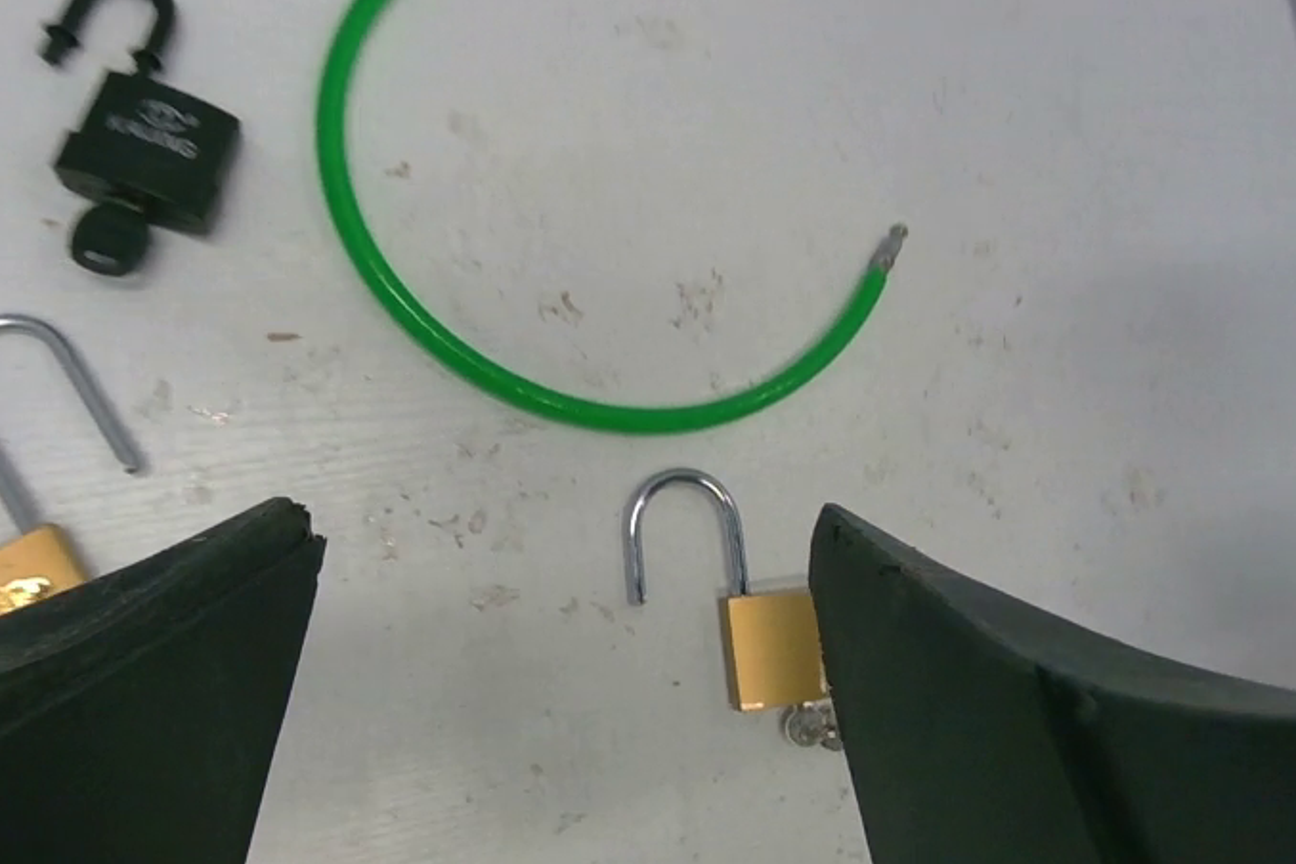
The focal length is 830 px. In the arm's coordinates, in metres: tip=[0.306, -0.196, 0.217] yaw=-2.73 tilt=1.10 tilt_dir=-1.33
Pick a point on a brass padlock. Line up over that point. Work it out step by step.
Brass padlock: pixel (29, 570)
Spot straight below the gripper: (414, 552)
Offset right in the picture ~ -0.136 m
Offset up in the picture ~ -0.010 m
Picture right, in the arm's axes = (cos(yaw), sin(yaw)) = (cos(-2.73), sin(-2.73)) = (-0.916, -0.400)
Picture up, in the arm's axes = (-sin(yaw), cos(yaw)) = (0.400, -0.916)
Move = offset right * picture right + offset up * picture up = -0.136 * (-0.916, -0.400) + (-0.010) * (0.400, -0.916) = (0.121, 0.064) m
Goal = tip + move = (0.306, -0.196) + (0.121, 0.064) = (0.427, -0.132) m
Distance to move = sqrt(0.121**2 + 0.064**2) = 0.137 m
Lined up before moving (within 0.02 m)? 0.137 >= 0.02, so no
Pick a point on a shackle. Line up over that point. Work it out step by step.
Shackle: pixel (681, 475)
Spot straight below the gripper: (414, 552)
Offset right in the picture ~ 0.120 m
Offset up in the picture ~ 0.037 m
Picture right, in the arm's axes = (cos(yaw), sin(yaw)) = (cos(-2.73), sin(-2.73)) = (-0.916, -0.400)
Picture up, in the arm's axes = (-sin(yaw), cos(yaw)) = (0.400, -0.916)
Move = offset right * picture right + offset up * picture up = 0.120 * (-0.916, -0.400) + 0.037 * (0.400, -0.916) = (-0.095, -0.082) m
Goal = tip + move = (0.306, -0.196) + (-0.095, -0.082) = (0.211, -0.278) m
Distance to move = sqrt((-0.095)**2 + (-0.082)**2) = 0.125 m
Lined up before moving (within 0.02 m)? 0.125 >= 0.02, so no
